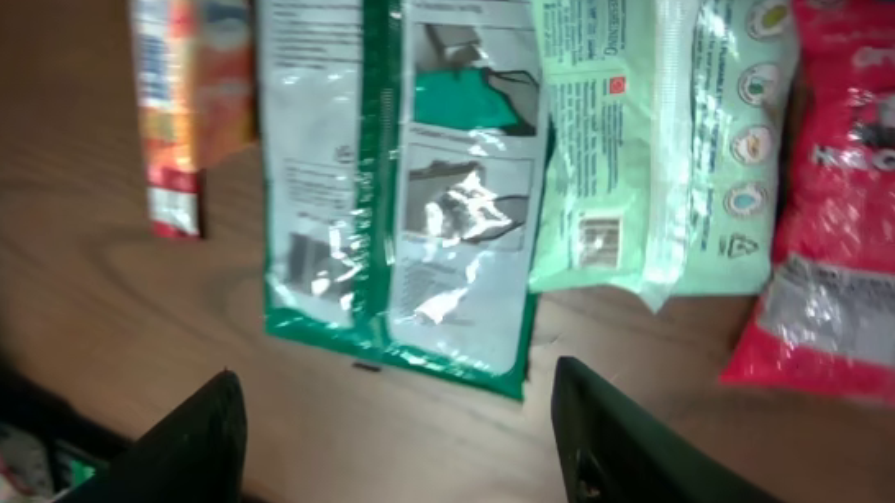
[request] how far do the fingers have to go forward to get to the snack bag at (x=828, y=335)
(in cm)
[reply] about 6.6 cm
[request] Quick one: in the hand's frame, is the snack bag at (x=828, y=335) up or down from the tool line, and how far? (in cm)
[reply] 3.3 cm down
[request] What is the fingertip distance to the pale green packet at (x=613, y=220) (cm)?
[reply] about 12.8 cm
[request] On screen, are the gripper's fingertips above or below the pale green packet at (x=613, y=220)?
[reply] below
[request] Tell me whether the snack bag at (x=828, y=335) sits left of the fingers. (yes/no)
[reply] no
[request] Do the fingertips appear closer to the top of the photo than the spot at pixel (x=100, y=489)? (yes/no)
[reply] yes
